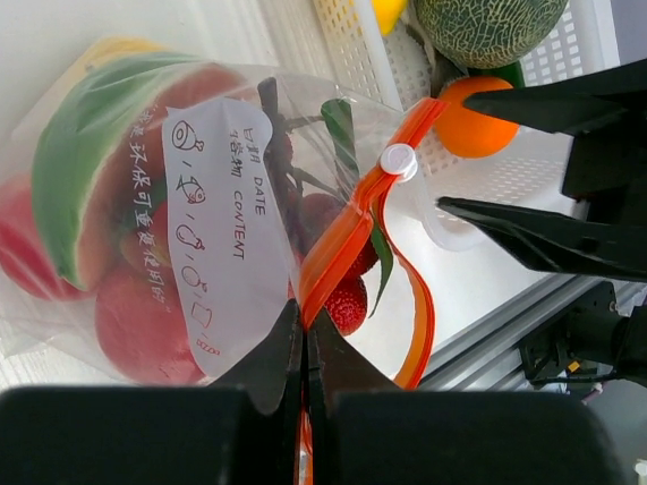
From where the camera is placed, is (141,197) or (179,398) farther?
(141,197)

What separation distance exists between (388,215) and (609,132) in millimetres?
212

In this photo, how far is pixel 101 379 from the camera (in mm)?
309

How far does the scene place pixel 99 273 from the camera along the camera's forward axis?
204 millimetres

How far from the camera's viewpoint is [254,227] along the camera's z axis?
0.158 metres

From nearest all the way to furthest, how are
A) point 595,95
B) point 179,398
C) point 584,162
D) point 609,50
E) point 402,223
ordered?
point 179,398
point 595,95
point 584,162
point 402,223
point 609,50

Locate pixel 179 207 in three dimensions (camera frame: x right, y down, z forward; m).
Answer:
(-0.055, -0.013, 0.169)

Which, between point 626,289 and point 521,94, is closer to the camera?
point 521,94

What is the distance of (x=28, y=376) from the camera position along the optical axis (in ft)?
0.946

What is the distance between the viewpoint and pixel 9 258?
24.1 centimetres

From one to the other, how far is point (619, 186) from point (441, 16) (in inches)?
8.06

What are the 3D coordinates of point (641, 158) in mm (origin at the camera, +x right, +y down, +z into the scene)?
(166, -44, 233)

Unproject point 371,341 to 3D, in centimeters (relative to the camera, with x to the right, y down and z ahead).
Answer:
(4.6, 9.6, 42.8)

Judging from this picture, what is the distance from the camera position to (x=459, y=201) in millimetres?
254

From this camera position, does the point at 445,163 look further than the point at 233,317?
Yes

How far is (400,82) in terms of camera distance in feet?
1.416

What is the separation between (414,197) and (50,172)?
0.228 meters

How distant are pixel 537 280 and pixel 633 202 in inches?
13.87

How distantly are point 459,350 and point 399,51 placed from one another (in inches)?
12.66

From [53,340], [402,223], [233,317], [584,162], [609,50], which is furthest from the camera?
[609,50]

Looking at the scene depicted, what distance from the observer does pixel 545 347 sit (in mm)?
546

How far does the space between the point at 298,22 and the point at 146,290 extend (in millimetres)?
293

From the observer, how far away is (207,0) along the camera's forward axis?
34.6cm
